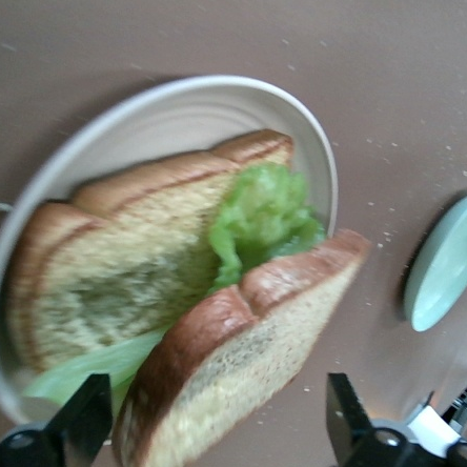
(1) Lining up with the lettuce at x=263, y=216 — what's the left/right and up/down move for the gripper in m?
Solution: Right 0.019 metres / up 0.066 metres.
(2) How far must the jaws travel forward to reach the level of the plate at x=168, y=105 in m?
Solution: 0.010 metres.
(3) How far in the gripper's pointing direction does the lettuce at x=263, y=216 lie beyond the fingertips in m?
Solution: 0.041 metres.
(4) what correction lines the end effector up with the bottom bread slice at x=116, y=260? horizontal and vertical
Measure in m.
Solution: Left 0.041 metres / up 0.051 metres.
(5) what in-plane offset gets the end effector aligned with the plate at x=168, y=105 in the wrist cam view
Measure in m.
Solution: Left 0.021 metres / up 0.113 metres.
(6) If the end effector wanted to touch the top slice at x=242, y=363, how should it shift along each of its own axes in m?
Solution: Right 0.009 metres / up 0.012 metres / back 0.005 metres.
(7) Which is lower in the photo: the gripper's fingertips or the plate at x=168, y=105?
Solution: The gripper's fingertips.
